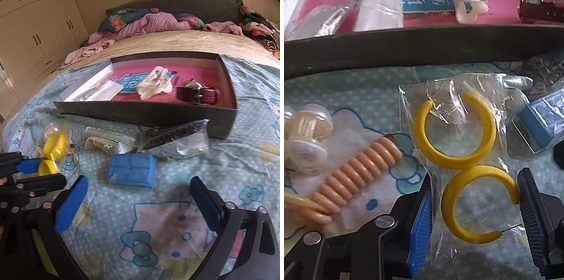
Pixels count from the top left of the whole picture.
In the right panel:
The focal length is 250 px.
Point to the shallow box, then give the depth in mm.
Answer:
[429,48], 160 mm

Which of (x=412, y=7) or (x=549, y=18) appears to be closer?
(x=549, y=18)

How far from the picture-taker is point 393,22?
0.18 m

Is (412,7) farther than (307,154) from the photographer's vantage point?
Yes

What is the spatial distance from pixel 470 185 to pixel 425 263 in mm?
52

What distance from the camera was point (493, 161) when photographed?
114 mm

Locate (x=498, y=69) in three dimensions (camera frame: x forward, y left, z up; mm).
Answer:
(185, -58, 56)

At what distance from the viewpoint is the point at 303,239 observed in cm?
7.5

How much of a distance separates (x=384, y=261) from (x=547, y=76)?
0.17 m

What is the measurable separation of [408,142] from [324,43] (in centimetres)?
8.2

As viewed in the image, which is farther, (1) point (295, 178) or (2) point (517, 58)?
(2) point (517, 58)

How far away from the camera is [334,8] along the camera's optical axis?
19.1cm

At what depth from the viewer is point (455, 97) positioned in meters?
0.11

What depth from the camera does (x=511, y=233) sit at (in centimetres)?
12.8

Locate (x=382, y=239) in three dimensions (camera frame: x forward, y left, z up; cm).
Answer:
(7.6, 1.5, -3.2)

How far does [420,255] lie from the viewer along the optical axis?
0.08 meters

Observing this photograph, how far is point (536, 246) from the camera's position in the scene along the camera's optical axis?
75mm

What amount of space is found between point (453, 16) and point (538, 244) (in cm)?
20.6
